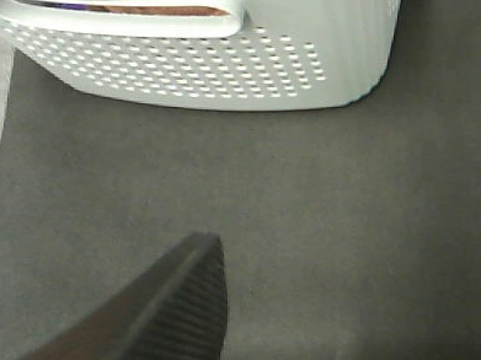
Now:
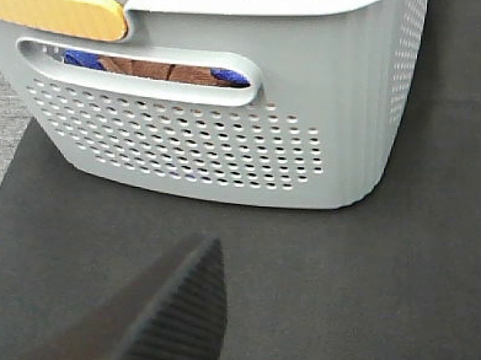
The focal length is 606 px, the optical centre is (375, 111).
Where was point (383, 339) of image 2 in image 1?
[404, 227]
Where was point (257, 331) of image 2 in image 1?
[284, 231]
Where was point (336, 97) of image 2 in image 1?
[328, 14]
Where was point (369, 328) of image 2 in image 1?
[390, 218]
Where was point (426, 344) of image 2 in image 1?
[445, 227]
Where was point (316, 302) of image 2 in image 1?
[336, 199]
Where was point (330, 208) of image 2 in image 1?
[338, 105]
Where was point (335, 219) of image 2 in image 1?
[344, 114]
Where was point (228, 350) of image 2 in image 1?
[259, 252]
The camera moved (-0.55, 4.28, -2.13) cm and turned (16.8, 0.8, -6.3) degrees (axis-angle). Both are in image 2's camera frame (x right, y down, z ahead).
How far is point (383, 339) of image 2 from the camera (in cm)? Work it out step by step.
Same point in image 1: (404, 227)
Lens distortion: small
Without the rotation = (404, 227) rotated by (-16.8, -0.8, 6.3) degrees = (373, 430)
Shift in y = 430 - 339 = 91 px
Pixels from centre = 430 - 111 = 319 px
Depth = (focal length · move down - pixels from centre · move ahead) / shift = (606 · 4.28 - 319 · (-2.13)) / 91 = (2593.68 - (-679.47)) / 91 = 3273.15 / 91 = 36.0 cm
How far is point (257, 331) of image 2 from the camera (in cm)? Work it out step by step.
Same point in image 1: (284, 231)
Lens distortion: small
Without the rotation = (284, 231) rotated by (-16.8, -0.8, 6.3) degrees = (240, 420)
Shift in y = 420 - 331 = 89 px
Pixels from centre = 420 - 111 = 309 px
Depth = (focal length · move down - pixels from centre · move ahead) / shift = (606 · 4.28 - 309 · (-2.13)) / 89 = (2593.68 - (-658.17)) / 89 = 3251.85 / 89 = 36.5 cm
